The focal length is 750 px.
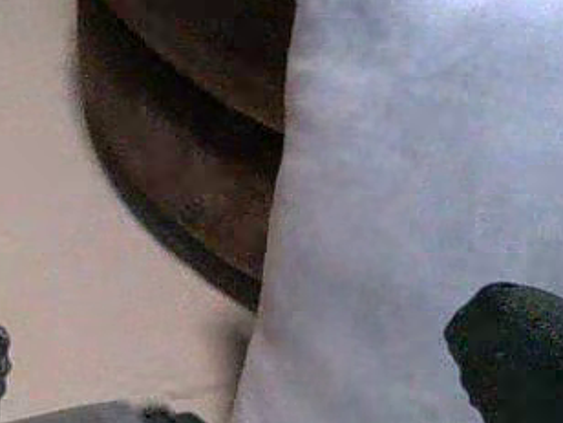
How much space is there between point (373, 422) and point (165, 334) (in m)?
0.30

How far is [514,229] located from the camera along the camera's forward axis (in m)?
0.28

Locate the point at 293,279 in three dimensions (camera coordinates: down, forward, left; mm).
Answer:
(30, 328, -5)

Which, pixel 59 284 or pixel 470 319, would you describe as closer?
pixel 470 319

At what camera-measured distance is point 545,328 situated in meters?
0.09

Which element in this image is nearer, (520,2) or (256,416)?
(520,2)

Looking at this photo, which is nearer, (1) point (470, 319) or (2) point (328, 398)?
(1) point (470, 319)

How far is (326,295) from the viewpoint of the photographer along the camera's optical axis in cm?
31.3

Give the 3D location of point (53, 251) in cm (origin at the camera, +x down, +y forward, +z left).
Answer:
(3.4, 62.7, 19.6)

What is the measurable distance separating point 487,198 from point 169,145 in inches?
12.82

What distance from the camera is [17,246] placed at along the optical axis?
625mm

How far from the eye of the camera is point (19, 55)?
0.81 m

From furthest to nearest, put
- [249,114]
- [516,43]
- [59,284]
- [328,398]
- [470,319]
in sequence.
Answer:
[59,284] > [249,114] > [328,398] > [516,43] > [470,319]

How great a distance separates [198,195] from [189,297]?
10.2cm

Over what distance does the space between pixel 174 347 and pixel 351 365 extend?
0.957ft

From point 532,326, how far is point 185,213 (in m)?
0.51

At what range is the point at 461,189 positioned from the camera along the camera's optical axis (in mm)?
279

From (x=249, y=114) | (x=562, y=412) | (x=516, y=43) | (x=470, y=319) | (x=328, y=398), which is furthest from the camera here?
(x=249, y=114)

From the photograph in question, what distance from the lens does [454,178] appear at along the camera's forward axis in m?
0.28

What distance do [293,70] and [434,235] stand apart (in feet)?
0.30

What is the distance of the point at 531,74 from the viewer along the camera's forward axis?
0.27m

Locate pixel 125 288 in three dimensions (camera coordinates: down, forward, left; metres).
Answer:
(0.064, 0.612, 0.130)

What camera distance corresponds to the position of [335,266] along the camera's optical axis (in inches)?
12.09
